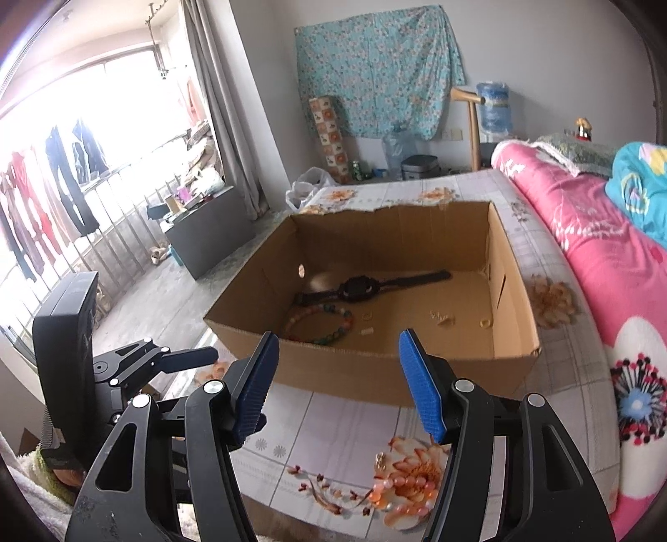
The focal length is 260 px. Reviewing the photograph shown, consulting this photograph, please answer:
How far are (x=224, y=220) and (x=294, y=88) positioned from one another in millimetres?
1273

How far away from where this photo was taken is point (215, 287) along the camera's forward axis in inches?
54.11

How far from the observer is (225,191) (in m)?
1.483

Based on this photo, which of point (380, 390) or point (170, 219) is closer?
point (380, 390)

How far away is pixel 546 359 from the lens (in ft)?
0.652

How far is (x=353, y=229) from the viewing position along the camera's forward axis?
1.202ft

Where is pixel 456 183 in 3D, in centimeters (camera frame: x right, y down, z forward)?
(30.8, -24.2, 60.5)

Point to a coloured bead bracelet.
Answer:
(321,321)

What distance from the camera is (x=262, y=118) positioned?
150.8cm

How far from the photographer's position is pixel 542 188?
41.6 centimetres

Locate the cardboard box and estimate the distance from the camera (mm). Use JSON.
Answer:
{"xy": [375, 367], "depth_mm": 174}

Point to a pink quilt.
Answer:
[605,250]

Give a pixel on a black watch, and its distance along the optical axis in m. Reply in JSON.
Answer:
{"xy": [359, 288], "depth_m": 0.362}

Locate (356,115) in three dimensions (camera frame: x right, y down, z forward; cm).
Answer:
(12.7, -130.3, 181.6)

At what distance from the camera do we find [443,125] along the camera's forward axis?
1.649 meters

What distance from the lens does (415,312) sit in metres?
0.318

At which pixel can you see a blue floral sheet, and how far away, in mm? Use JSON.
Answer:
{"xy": [375, 71], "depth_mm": 1510}

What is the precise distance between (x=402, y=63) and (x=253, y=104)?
3.779 feet

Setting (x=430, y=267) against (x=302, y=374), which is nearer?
(x=302, y=374)

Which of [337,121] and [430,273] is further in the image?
[337,121]

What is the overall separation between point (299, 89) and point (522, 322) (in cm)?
233.6

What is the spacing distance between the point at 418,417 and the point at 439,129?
206.8 centimetres

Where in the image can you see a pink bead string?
(396, 494)
